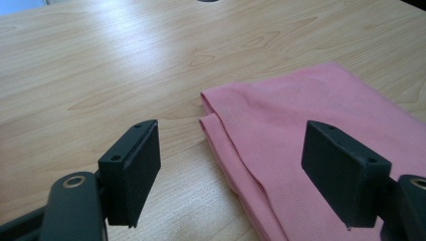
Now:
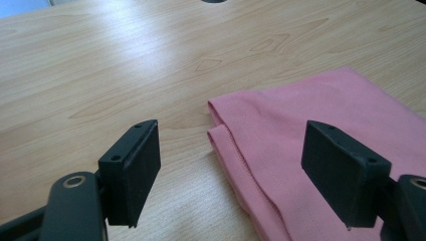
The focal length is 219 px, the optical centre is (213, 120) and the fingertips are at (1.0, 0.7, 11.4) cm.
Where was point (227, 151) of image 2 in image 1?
[217, 137]
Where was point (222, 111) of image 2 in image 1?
[214, 102]
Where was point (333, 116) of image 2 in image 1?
[316, 106]
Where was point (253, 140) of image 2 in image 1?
[241, 128]
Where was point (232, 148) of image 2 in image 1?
[222, 134]
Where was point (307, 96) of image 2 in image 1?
[294, 88]
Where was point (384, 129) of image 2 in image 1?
[363, 117]
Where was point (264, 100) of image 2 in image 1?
[253, 92]
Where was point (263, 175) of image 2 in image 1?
[251, 158]
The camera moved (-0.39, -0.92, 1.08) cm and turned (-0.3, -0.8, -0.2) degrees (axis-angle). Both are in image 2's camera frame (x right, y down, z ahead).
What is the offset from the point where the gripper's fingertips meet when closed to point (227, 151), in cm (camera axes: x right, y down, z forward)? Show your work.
Match in image 1: (217, 137)
Lens distortion: small
Without the rotation = (217, 137) rotated by (0.3, 0.8, 0.2) degrees = (220, 136)
Disparity in y = 136 - 151 = -15 px
Pixels from centre = 136 - 120 = 16 px
Depth = (focal length * move down - pixels from centre * move ahead) / disparity = (219 * (-0.92) - 16 * 1.08) / (-15) = (-201.48 - 17.28) / (-15) = -218.76 / (-15) = 14.6 cm
Right of the camera = (x - centre x) * depth / focal length = (227 - 213) * 14.6 / 219 = 0.9 cm
Down from the camera = (y - centre y) * depth / focal length = (151 - 120) * 14.6 / 219 = 2.1 cm
Offset = (right, down, depth) - fingertips = (0.9, 2.1, 14.6) - (1.0, 0.7, 11.4) = (-0.1, 1.4, 3.2) cm
Between the fingers? no
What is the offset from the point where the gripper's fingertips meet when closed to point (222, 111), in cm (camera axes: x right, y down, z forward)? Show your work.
Match in image 1: (214, 102)
Lens distortion: small, but there's too little parallax to triangulate reliably
Depth by eye: about 16.5 cm
Right of the camera = (x - centre x) * depth / focal length = (222 - 213) * 16.5 / 219 = 0.7 cm
Down from the camera = (y - centre y) * depth / focal length = (111 - 120) * 16.5 / 219 = -0.7 cm
Offset = (right, down, depth) - fingertips = (0.7, -0.7, 16.5) - (1.0, 0.7, 11.4) = (-0.3, -1.4, 5.1) cm
Between the fingers? no
